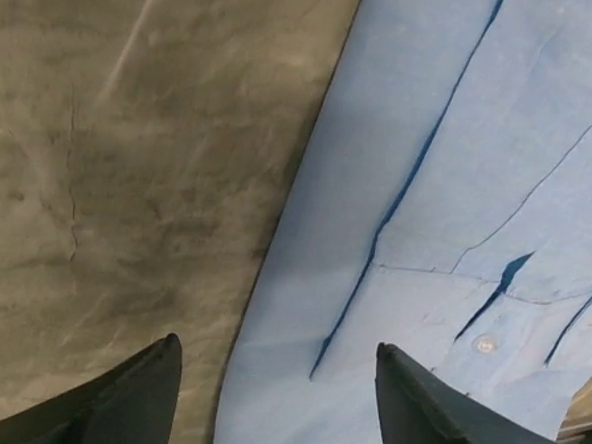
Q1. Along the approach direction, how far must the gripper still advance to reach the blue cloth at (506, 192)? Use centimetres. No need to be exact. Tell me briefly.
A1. The axial distance from the jaws to the blue cloth at (506, 192) is 6 centimetres.

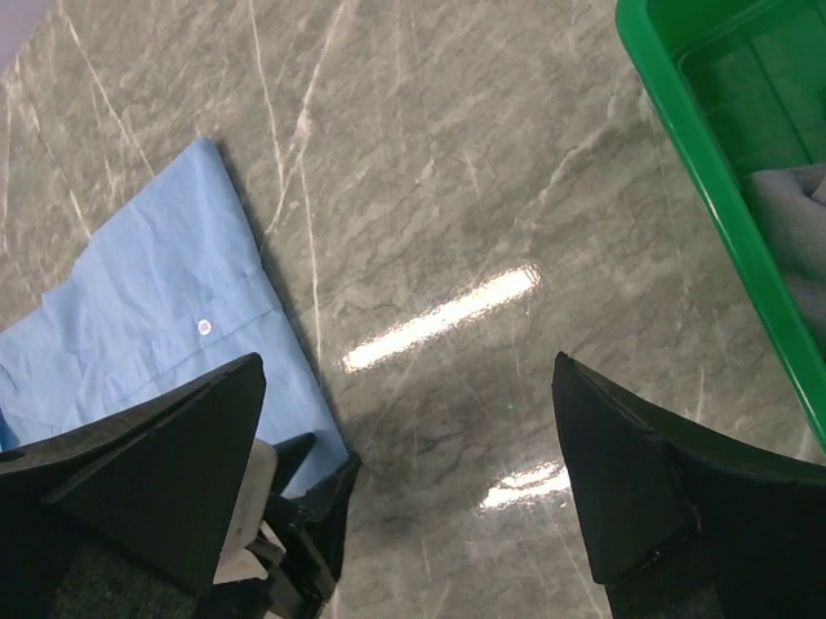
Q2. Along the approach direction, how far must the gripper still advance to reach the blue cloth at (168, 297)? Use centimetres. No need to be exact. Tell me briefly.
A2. The axial distance from the jaws to the blue cloth at (168, 297) is 18 centimetres.

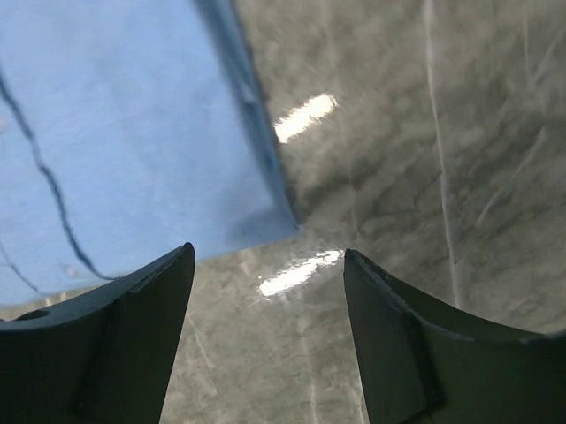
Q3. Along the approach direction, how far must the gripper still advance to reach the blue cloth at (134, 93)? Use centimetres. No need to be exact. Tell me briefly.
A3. The axial distance from the jaws to the blue cloth at (134, 93) is 6 centimetres.

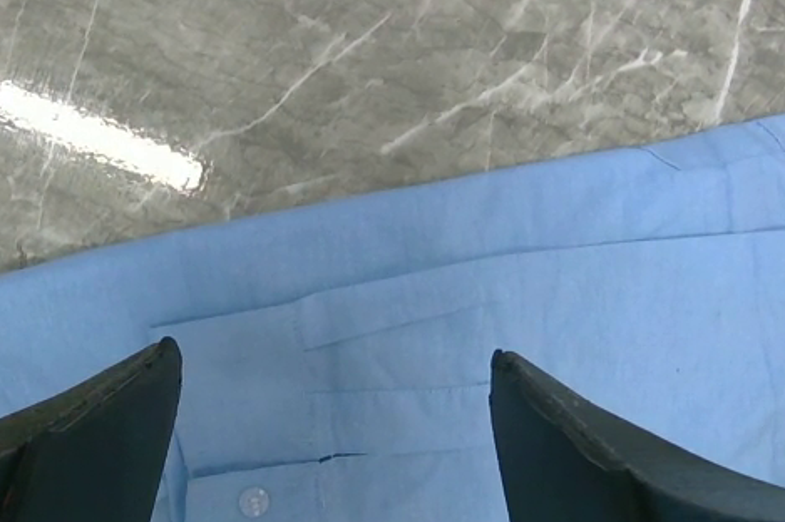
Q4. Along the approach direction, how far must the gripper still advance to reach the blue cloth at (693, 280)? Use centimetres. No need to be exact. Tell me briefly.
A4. The axial distance from the jaws to the blue cloth at (693, 280) is 13 centimetres.

